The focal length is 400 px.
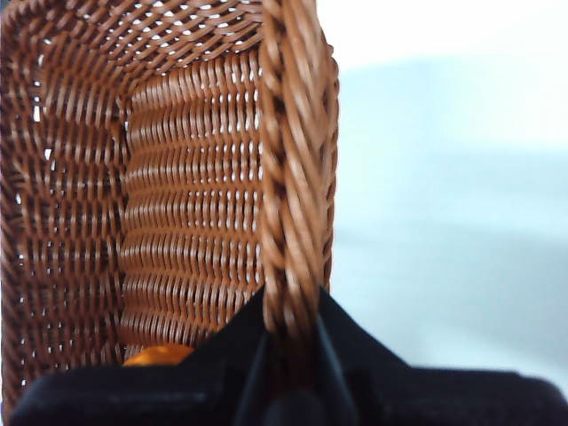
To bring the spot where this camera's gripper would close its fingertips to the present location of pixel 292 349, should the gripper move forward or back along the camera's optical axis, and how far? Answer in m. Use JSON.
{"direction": "back", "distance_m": 0.033}

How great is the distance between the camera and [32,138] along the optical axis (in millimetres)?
229

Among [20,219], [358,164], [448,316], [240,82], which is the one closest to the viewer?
[240,82]

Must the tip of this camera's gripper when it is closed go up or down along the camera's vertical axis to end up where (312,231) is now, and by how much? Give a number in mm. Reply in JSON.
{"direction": "up", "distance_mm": 21}

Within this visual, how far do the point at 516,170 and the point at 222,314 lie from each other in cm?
20.2

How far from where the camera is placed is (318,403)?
0.084 m

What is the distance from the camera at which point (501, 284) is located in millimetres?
243

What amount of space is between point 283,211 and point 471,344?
19.5 centimetres

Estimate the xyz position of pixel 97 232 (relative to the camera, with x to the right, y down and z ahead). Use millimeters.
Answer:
(-122, 13, 254)

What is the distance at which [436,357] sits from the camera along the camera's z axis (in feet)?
0.816

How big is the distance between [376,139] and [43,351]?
0.847 feet

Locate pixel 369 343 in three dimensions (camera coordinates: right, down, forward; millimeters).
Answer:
(18, 29, 90)

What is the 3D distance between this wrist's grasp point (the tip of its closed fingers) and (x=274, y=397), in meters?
0.038

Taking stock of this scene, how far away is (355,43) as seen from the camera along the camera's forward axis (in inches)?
13.21

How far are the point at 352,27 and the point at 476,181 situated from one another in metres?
0.172

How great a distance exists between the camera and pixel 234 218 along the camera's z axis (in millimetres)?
203

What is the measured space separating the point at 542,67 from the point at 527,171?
0.242 feet

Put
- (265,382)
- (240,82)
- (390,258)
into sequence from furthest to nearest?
(390,258)
(240,82)
(265,382)

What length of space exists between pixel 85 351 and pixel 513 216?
27.6 centimetres

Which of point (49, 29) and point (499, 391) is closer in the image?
point (499, 391)

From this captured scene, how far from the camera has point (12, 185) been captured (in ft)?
0.729

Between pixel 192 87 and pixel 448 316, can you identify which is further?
pixel 448 316

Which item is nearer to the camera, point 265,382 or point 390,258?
point 265,382

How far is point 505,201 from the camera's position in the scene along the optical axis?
254 millimetres

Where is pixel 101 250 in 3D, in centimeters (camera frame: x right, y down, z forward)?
(-12.0, 2.5, 25.5)

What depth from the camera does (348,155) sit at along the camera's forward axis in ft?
1.022

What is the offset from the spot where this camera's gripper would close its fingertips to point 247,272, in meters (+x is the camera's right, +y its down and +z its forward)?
(-0.021, 0.004, 0.062)
